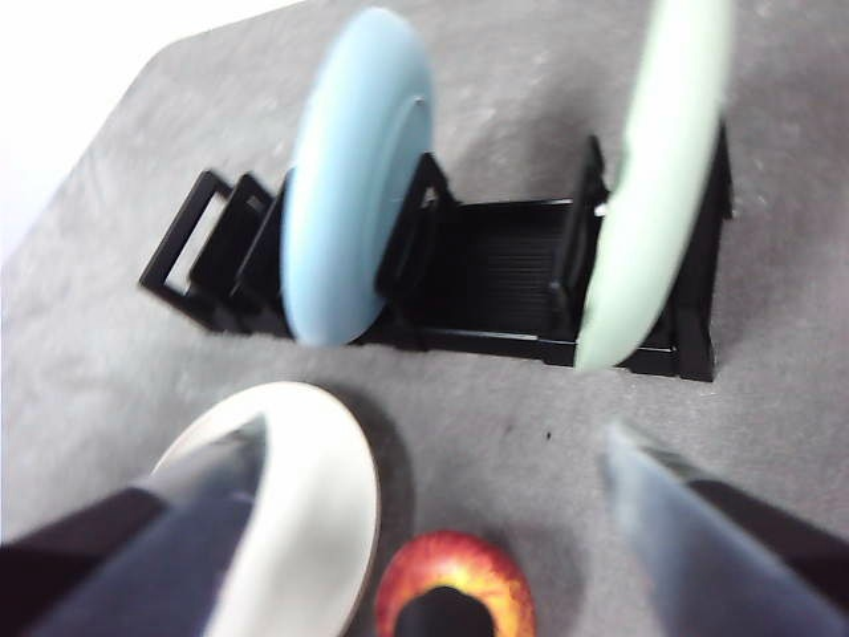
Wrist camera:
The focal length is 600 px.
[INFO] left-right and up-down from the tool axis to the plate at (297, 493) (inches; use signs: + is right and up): -3.5, -6.9
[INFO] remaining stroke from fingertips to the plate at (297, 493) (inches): 8.1
